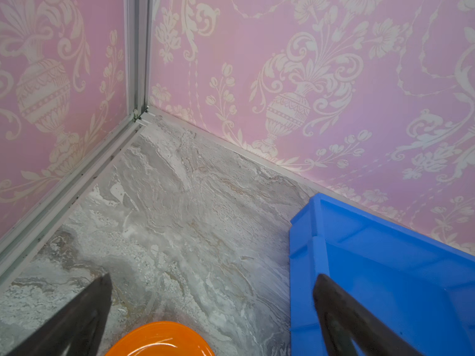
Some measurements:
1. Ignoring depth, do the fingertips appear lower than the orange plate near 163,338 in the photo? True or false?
False
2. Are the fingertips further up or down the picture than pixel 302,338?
Up
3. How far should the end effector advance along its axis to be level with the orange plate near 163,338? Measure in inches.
2.7 inches
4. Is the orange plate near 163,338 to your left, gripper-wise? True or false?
True
